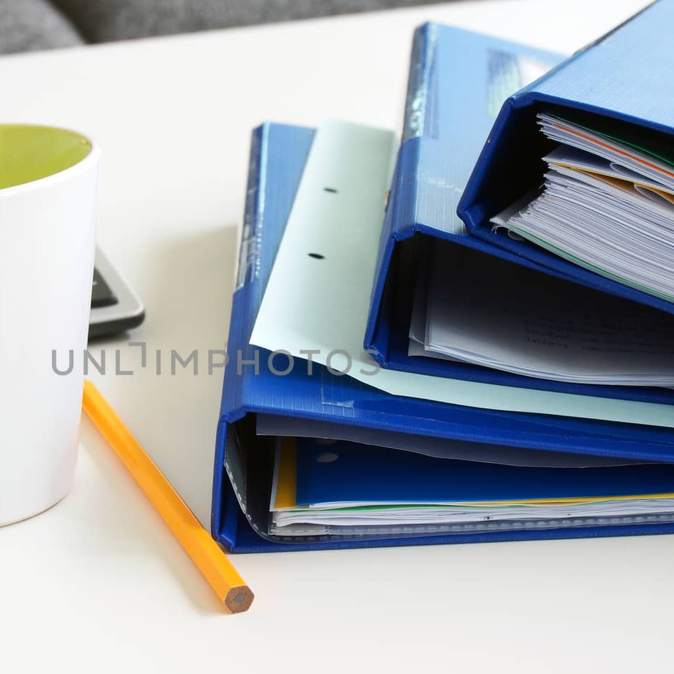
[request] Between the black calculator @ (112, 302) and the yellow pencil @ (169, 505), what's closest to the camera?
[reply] yellow pencil
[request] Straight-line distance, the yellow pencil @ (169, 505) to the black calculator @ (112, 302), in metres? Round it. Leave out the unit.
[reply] 0.12
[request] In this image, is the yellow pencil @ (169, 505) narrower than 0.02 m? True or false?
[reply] True
